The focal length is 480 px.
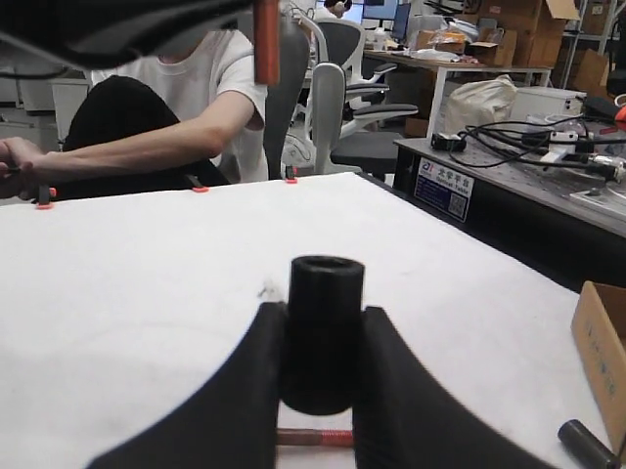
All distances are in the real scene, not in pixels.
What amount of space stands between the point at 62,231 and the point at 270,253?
0.241 meters

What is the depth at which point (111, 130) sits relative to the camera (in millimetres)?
791

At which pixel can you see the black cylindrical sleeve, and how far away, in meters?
[326,285], 0.105 meters

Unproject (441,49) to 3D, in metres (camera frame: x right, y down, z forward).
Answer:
(0.865, -1.149, 3.369)

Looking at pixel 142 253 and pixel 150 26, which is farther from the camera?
pixel 142 253

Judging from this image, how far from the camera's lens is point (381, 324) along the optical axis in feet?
0.343

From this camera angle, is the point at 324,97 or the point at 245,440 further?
the point at 324,97

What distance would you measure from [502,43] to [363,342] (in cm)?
365.0

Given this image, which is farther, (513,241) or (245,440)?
(513,241)

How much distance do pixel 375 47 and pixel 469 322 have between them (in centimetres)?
371.0

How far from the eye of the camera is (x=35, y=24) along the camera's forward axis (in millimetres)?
129

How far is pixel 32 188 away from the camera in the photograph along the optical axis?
67.1 cm

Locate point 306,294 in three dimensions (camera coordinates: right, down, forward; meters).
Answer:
(-0.003, 0.018, 0.106)

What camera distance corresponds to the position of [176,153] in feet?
2.372

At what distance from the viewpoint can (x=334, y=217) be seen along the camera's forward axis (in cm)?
63.3

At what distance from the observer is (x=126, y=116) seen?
79.3 cm

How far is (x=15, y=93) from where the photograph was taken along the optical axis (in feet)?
10.336

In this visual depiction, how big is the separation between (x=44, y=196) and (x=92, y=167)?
3.73 inches
